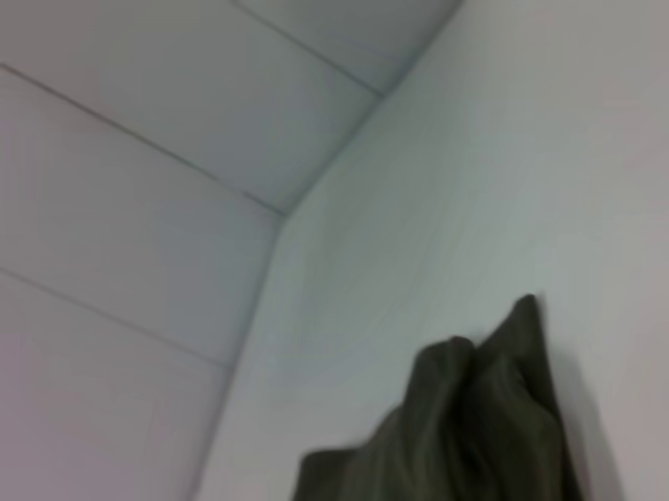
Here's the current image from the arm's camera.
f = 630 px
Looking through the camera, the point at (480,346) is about 45 cm away.
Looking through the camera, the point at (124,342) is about 103 cm away.
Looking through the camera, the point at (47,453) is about 89 cm away.
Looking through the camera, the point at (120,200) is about 116 cm away.
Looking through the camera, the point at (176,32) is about 105 cm away.
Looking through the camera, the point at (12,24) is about 109 cm away.
